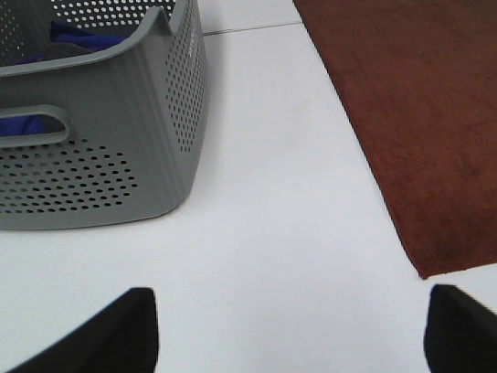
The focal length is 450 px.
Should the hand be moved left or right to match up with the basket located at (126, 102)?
left
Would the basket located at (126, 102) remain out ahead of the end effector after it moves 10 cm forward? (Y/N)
Y.
